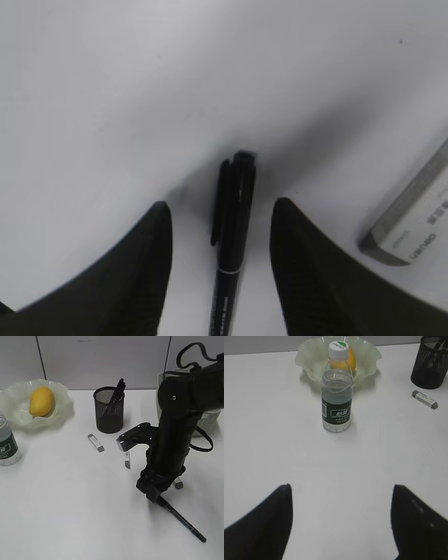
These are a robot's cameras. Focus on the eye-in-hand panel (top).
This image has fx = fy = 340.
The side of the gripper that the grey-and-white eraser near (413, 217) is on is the right.
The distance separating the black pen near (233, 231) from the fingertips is 1 cm.
